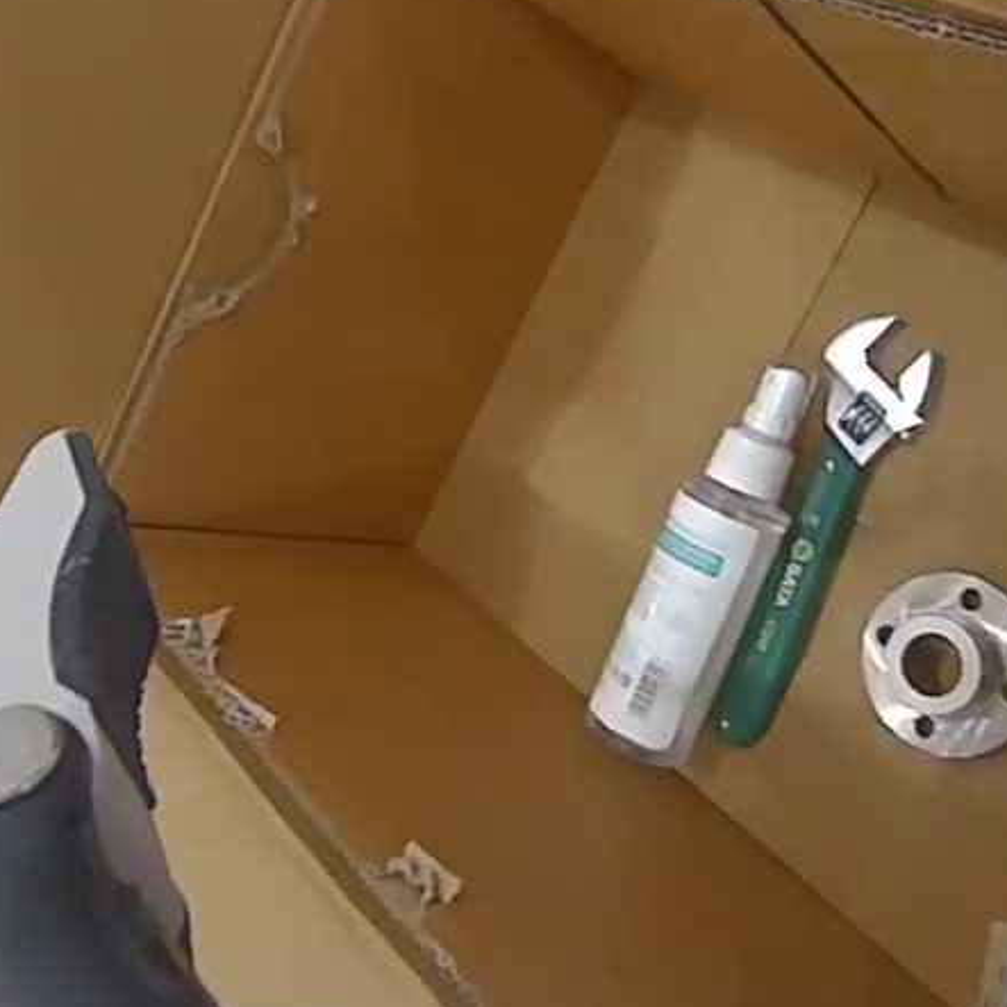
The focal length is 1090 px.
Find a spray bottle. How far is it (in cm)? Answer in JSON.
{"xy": [721, 535], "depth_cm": 35.5}
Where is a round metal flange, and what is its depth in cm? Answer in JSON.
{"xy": [953, 660], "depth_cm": 33.8}
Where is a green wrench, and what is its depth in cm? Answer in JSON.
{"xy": [871, 410], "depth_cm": 36.4}
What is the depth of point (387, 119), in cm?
36.4
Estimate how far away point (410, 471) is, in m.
0.447
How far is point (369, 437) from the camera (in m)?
0.422
